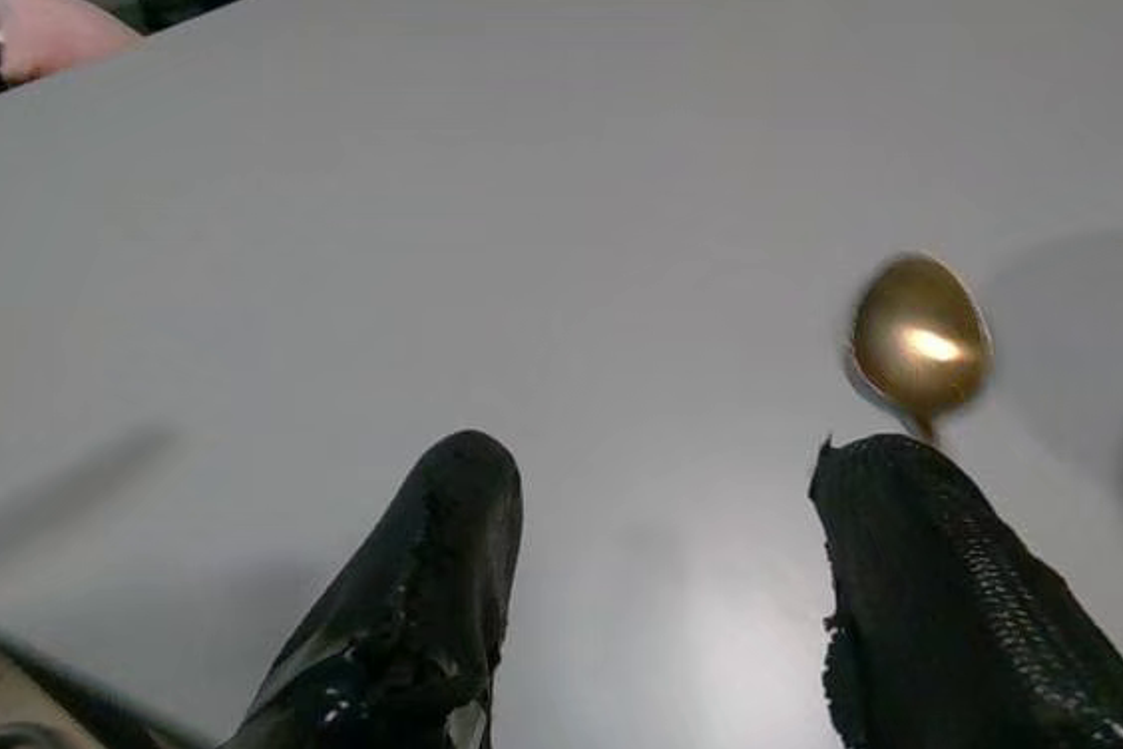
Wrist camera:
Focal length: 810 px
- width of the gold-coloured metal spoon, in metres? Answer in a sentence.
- The gold-coloured metal spoon measures 0.044 m across.
